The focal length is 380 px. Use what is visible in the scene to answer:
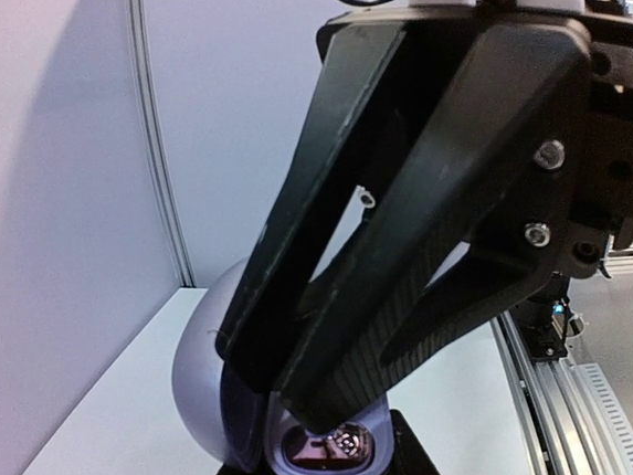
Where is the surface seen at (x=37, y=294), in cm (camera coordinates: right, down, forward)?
(-44.0, 9.1, 47.5)

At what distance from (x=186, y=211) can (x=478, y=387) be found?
2.394 ft

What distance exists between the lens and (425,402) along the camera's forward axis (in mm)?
490

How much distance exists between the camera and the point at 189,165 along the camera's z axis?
819mm

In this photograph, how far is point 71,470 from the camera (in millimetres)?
394

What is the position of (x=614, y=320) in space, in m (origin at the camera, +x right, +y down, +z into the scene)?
(0.570, 0.163, 0.550)

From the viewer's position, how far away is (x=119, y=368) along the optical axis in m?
0.614

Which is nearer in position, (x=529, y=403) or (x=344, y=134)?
(x=344, y=134)

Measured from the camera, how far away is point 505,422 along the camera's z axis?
16.75 inches

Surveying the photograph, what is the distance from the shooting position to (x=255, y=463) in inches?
2.54

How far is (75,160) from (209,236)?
15.19 inches

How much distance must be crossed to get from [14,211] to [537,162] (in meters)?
0.623

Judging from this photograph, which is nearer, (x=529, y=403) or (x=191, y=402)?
(x=191, y=402)

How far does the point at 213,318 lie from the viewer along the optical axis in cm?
7.6

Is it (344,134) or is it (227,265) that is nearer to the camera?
(344,134)

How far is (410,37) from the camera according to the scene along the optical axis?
0.074 metres

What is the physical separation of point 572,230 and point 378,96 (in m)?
0.059

